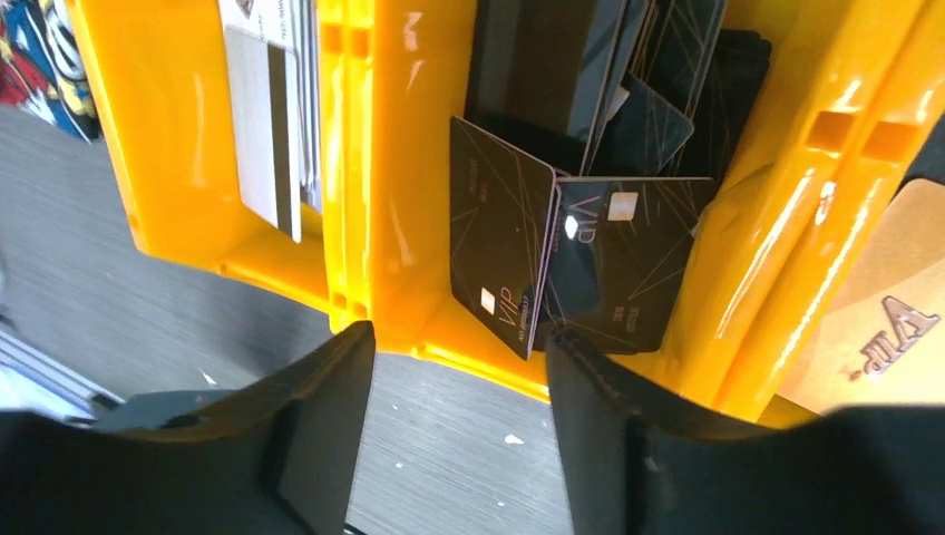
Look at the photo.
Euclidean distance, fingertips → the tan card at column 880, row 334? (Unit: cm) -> Close to 14 cm.
